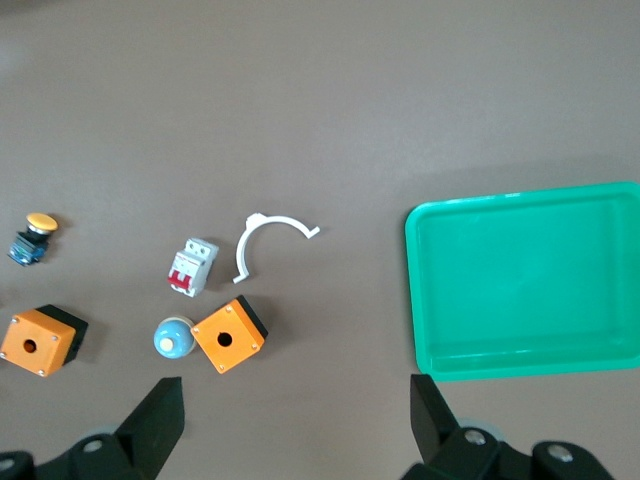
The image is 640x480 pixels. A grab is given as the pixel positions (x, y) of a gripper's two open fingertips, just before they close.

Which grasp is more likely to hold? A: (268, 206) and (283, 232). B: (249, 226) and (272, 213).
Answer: A

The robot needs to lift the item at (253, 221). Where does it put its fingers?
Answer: [[249, 210], [263, 233]]

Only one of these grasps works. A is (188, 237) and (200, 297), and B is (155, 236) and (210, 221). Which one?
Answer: A

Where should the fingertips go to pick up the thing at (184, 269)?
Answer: [[166, 273], [221, 259]]

